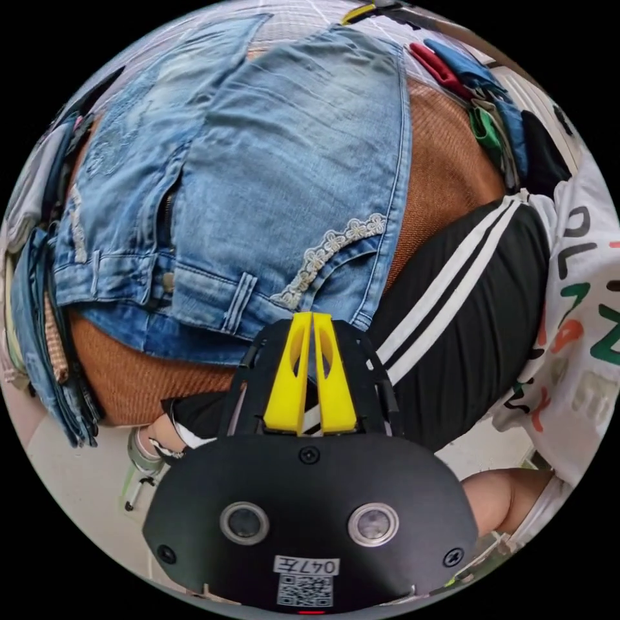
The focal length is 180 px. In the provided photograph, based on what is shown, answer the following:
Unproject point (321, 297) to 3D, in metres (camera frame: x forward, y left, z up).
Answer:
(0.335, -0.015, 0.034)

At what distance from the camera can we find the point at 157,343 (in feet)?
0.86

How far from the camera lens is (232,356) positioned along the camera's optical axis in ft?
1.02

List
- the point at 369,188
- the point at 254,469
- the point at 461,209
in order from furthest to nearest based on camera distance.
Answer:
the point at 461,209 → the point at 369,188 → the point at 254,469

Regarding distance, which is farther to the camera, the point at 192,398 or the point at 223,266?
the point at 192,398

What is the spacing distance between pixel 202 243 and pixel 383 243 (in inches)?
12.37

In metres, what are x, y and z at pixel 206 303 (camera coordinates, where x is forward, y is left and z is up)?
(0.246, 0.161, 0.019)

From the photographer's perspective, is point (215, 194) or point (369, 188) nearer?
point (215, 194)

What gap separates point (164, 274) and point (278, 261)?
0.20 meters

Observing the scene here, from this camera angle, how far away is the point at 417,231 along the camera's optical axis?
1.146 feet

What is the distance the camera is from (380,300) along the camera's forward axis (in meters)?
0.34

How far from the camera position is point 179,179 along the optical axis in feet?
0.65

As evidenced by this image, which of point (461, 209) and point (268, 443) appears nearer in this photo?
point (268, 443)

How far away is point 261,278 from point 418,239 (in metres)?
0.35

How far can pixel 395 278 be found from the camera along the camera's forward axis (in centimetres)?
34.8

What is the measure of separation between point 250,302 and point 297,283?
0.09 meters

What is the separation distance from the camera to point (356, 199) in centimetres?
28.9

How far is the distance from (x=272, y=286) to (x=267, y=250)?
0.195 feet

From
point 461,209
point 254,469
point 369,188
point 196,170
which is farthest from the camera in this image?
point 461,209

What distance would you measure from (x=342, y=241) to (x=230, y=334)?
0.811 ft

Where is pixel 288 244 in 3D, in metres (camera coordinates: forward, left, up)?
(0.284, 0.041, 0.117)

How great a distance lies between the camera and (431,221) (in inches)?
13.81

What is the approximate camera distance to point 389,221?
307mm
